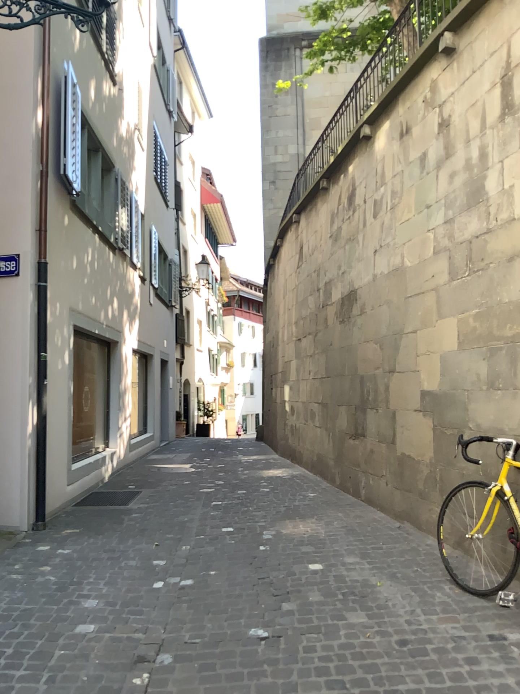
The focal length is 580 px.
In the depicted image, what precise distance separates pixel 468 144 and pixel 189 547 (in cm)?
380

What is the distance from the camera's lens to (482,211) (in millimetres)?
4098

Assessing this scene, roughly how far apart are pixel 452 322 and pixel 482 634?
88.5 inches

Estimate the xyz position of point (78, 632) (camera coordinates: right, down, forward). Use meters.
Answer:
(-0.99, 1.55, 3.12)

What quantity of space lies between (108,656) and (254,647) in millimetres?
727

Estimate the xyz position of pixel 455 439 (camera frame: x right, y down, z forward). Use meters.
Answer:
(1.47, 0.71, 4.38)

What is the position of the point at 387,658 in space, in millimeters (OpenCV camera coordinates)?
(598, 1486, 2734)

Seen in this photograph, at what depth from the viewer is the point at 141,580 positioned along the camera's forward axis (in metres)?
3.88

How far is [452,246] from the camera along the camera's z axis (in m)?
4.50

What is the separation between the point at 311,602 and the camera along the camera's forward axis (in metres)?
3.45

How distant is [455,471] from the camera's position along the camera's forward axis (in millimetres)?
4359

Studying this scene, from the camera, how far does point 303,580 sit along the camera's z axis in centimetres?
381

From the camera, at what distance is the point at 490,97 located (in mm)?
4059

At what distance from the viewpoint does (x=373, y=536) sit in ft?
15.4

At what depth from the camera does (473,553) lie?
372 cm
